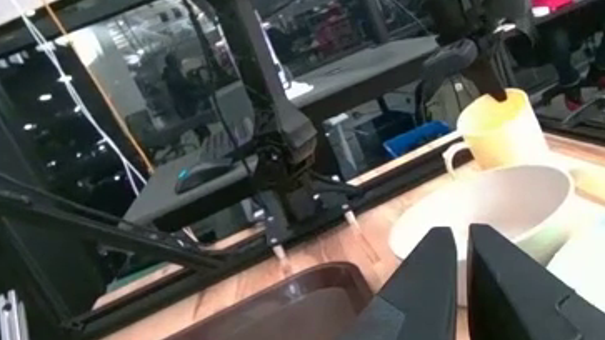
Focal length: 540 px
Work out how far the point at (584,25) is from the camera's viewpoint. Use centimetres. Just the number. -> 270.1
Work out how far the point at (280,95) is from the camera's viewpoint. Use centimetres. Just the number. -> 74.1
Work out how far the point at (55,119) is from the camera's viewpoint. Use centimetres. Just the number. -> 361.5
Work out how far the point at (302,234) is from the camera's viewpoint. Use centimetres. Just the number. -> 77.9
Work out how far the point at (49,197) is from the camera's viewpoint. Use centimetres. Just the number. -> 79.2
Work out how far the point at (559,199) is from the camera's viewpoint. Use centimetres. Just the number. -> 44.7
